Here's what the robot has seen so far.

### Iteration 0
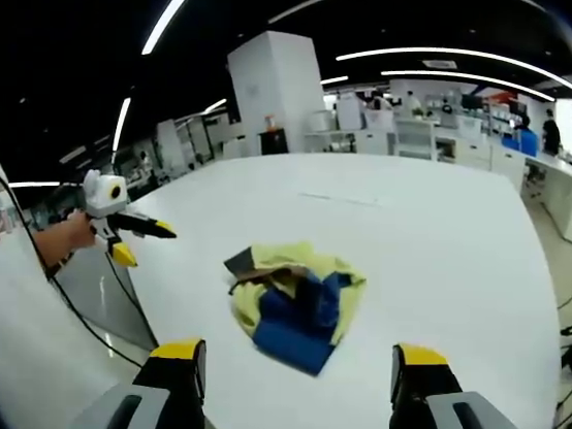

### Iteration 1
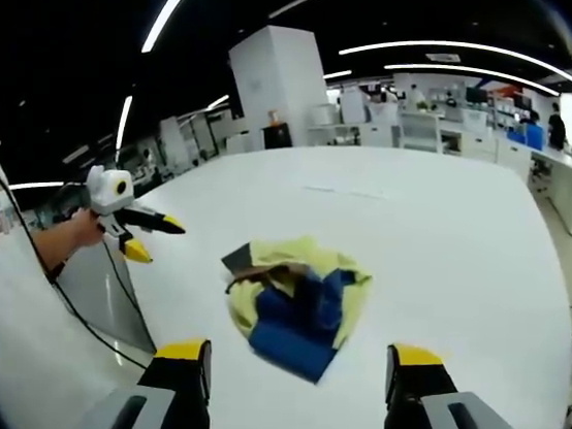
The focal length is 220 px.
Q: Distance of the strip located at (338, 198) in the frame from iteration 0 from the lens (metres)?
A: 0.61 m
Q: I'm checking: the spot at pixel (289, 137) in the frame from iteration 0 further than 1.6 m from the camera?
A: yes

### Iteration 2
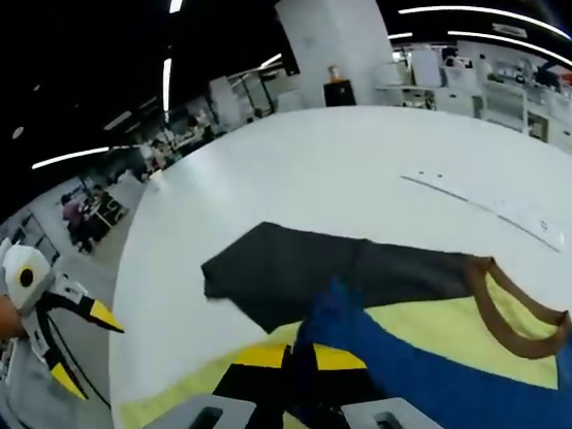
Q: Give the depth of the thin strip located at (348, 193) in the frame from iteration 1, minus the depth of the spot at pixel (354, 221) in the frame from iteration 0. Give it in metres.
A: 0.09 m

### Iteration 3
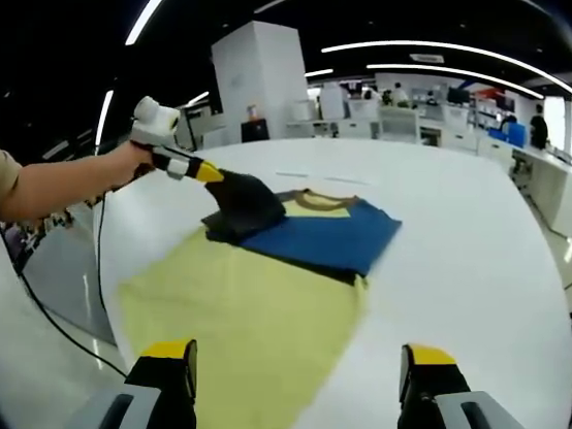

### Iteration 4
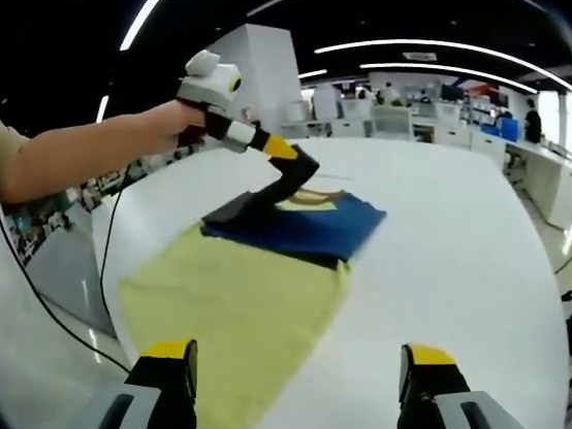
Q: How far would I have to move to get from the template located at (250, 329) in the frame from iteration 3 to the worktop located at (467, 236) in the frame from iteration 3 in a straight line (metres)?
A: 0.34 m
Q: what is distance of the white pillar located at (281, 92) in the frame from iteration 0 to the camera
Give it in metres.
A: 2.82 m
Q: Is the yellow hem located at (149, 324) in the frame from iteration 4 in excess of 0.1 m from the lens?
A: yes
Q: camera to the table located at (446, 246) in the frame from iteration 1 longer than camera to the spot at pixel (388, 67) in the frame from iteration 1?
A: no
